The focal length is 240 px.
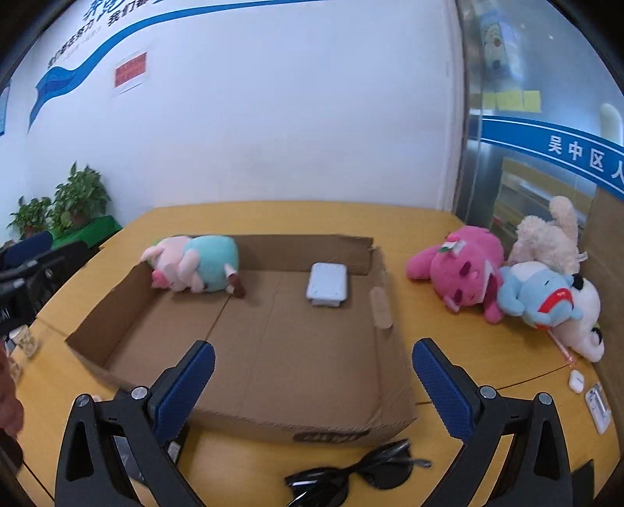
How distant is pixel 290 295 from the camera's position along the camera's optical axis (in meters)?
0.42

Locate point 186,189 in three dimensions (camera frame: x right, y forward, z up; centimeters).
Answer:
(-54.7, 89.8, 35.2)

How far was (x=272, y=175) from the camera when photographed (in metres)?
0.86

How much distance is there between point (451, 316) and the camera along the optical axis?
1.238 feet

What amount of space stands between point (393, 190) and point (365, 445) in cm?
87.3

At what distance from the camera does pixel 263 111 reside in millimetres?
722

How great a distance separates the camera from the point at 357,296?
418 millimetres

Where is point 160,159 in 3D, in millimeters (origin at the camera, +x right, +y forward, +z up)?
(-666, 817, 488)

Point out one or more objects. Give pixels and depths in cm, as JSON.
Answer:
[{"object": "yellow table", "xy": [460, 351], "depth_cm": 31.2}, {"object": "box", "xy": [116, 307], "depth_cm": 30.3}]

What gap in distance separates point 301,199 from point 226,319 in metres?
0.66

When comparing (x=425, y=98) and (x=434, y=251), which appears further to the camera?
(x=425, y=98)

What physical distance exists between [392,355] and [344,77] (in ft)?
2.84

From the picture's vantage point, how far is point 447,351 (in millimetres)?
314

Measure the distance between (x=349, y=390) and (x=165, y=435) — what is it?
9.94 inches

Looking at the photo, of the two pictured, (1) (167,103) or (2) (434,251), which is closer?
(2) (434,251)

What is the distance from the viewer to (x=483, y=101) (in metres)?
0.56

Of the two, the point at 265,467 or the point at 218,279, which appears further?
the point at 218,279

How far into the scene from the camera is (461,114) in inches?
25.56
